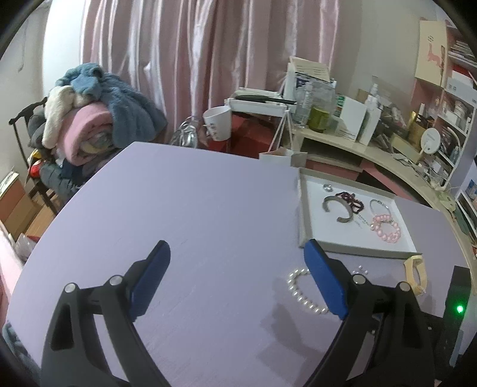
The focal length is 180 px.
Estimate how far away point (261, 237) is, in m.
0.271
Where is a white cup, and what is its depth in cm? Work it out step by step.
Location: (218, 123)
Opposite edges: (205, 126), (231, 121)
Size in the image = sqrt((231 - 205)**2 + (126 - 121)**2) = 26 px
Physical size ~ 9.1 cm
Depth = focal length * physical size / size in the image = 180 * 9.1 / 26 = 63.0 cm
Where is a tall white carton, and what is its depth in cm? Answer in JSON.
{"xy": [289, 82], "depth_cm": 68.8}
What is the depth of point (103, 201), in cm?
28.6
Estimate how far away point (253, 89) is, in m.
0.857
